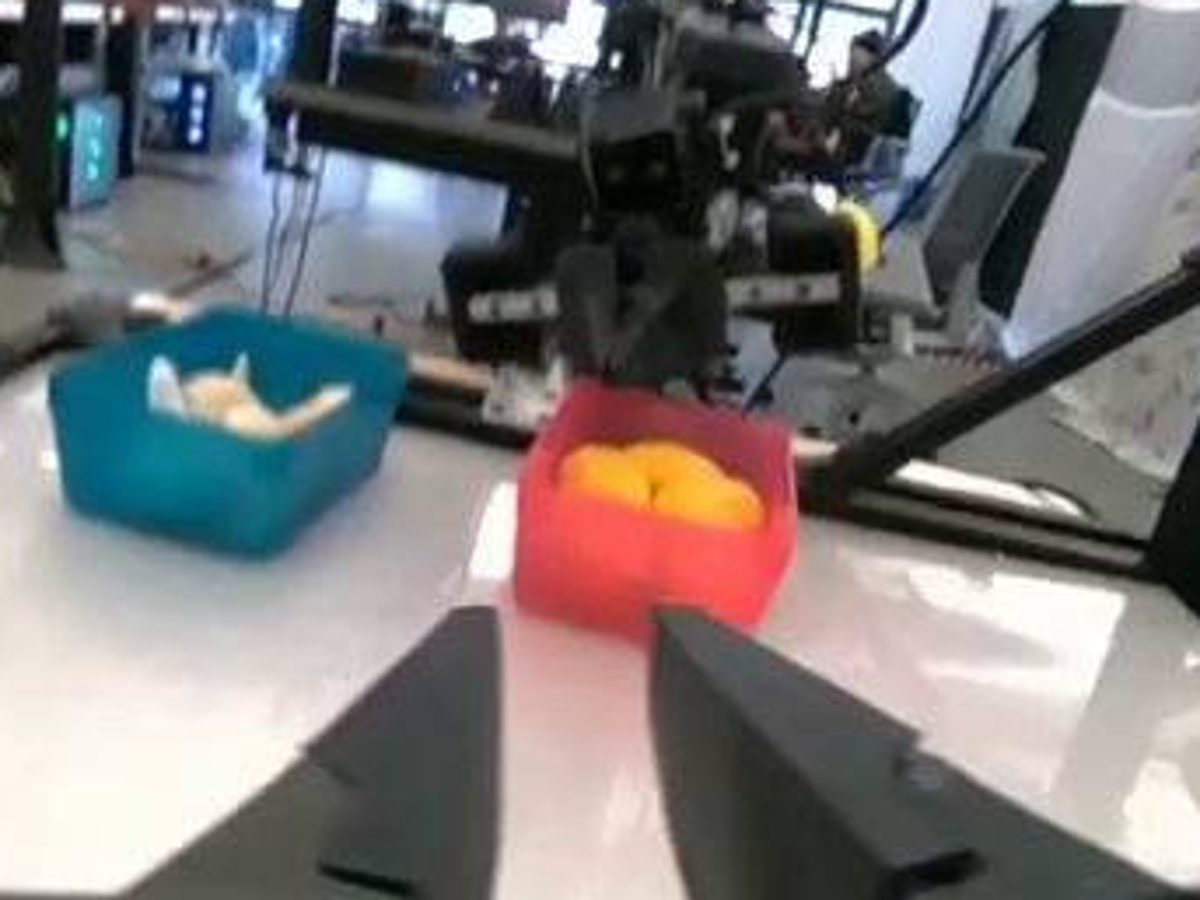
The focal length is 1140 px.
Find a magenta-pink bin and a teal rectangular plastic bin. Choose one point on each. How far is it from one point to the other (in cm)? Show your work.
Magenta-pink bin: pixel (648, 562), depth ≈ 49.7 cm
Teal rectangular plastic bin: pixel (218, 488), depth ≈ 50.7 cm
Offset in the image plane ≈ 19.3 cm
Depth offset = 50.7 - 49.7 = 1.0 cm
Distance = sqrt(offset in the image plane^2 + depth offset^2) = sqrt(19.3^2 + 1.0^2) = 19.3 cm
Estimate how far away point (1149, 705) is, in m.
0.544
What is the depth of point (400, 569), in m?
0.543
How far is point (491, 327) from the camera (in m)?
0.550
